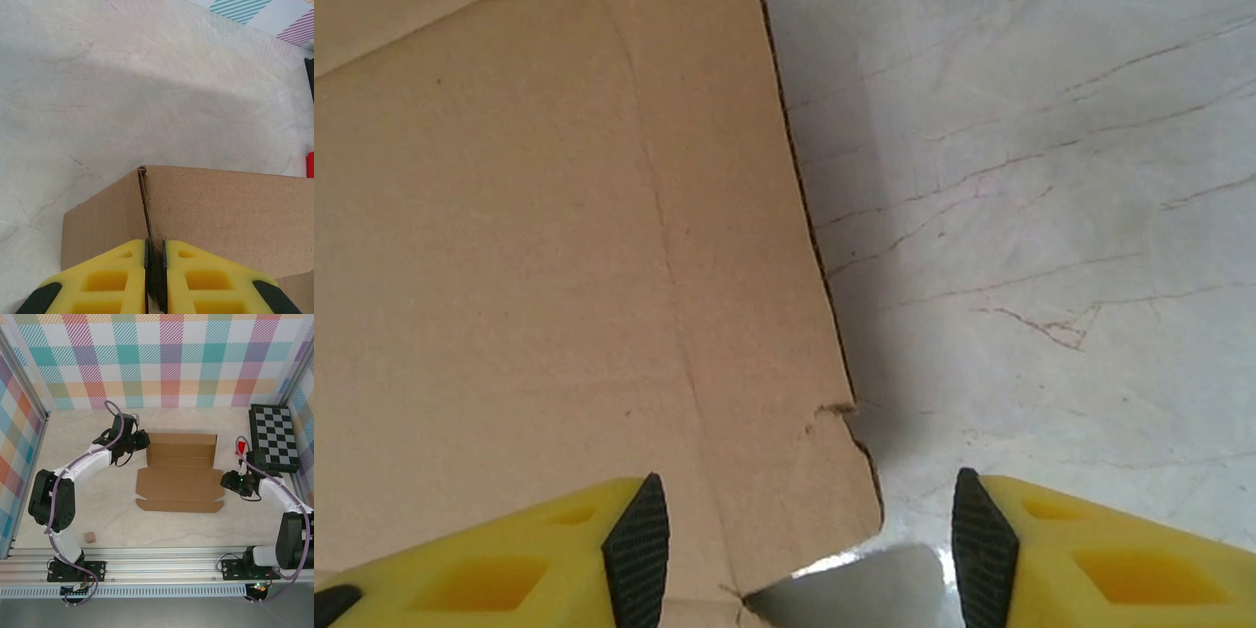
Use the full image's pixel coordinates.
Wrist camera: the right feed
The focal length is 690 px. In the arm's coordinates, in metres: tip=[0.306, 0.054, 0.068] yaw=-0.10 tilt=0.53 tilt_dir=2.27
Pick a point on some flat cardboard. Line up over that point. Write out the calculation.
Flat cardboard: at (513, 235)
Going straight down, the gripper lands at: (913, 392)
Offset right in the image ≈ -0.112 m
Offset up in the image ≈ 0.032 m
Image right, in the arm's axes = (cos(yaw), sin(yaw)) = (cos(-0.10), sin(-0.10)) = (0.995, -0.100)
Image up, in the arm's axes = (-sin(yaw), cos(yaw)) = (0.100, 0.995)
Move = offset right × image right + offset up × image up = -0.112 × (0.995, -0.100) + 0.032 × (0.100, 0.995) = (-0.108, 0.043) m
New position = tip + move = (0.306, 0.054) + (-0.108, 0.043) = (0.198, 0.097) m
Distance to move = √((-0.108)² + 0.043²) = 0.116 m
Lined up before moving (within 0.02 m)? 0.116 ≥ 0.02, so no
